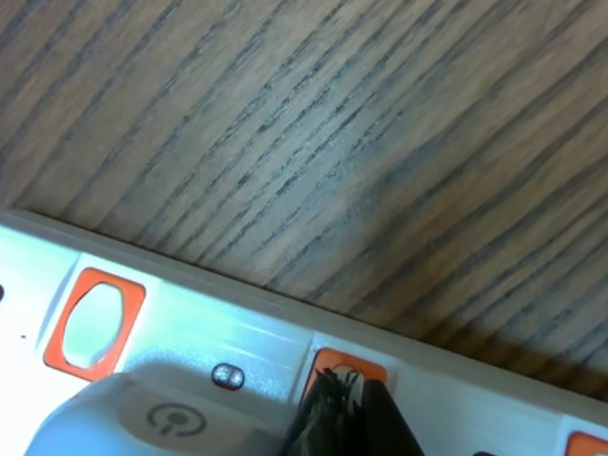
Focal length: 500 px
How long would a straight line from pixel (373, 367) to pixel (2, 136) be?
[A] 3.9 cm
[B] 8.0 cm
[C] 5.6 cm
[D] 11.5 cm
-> [D] 11.5 cm
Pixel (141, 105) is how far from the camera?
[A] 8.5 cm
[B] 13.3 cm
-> [B] 13.3 cm
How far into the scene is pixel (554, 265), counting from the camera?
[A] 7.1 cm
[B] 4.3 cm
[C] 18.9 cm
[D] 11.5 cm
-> [D] 11.5 cm
